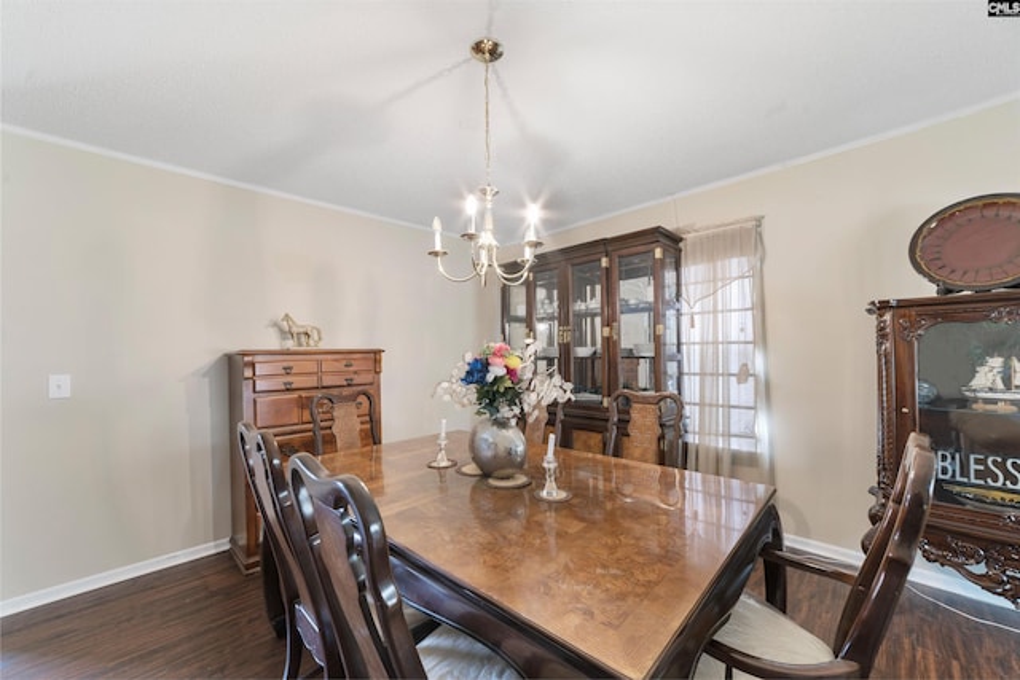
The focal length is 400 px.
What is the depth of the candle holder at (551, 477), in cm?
140.4
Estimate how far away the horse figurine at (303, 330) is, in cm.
293.4
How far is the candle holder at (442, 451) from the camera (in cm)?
184.3
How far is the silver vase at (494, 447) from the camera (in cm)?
159.2
